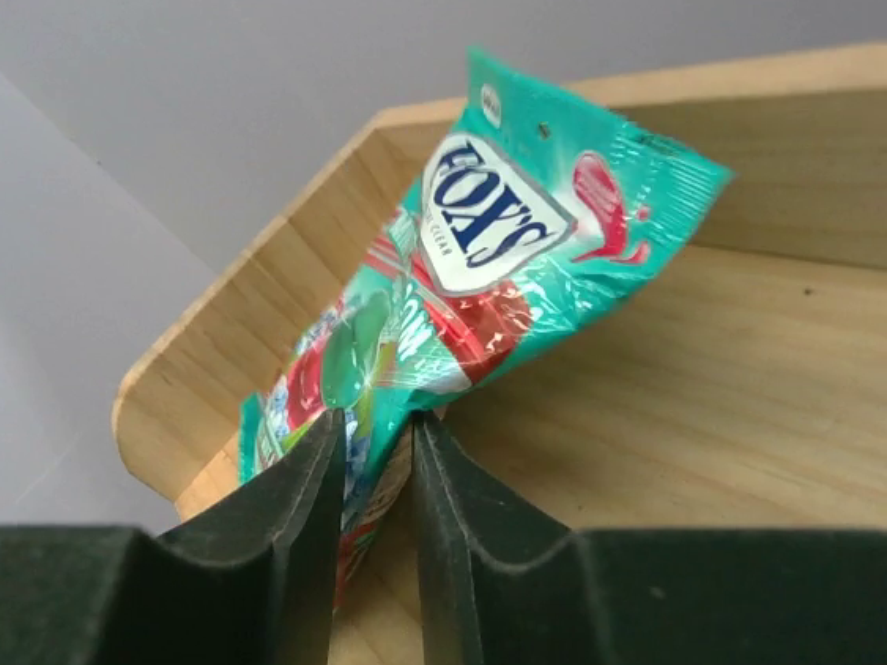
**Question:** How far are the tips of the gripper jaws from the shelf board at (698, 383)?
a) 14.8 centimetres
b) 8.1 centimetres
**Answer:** b

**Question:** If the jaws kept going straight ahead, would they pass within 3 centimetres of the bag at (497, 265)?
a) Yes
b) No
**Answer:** b

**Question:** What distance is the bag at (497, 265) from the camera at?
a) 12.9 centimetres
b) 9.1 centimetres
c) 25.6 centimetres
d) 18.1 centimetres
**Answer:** a

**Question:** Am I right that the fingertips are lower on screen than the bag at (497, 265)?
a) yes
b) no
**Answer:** a

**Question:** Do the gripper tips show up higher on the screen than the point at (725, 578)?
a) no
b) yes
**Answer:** b

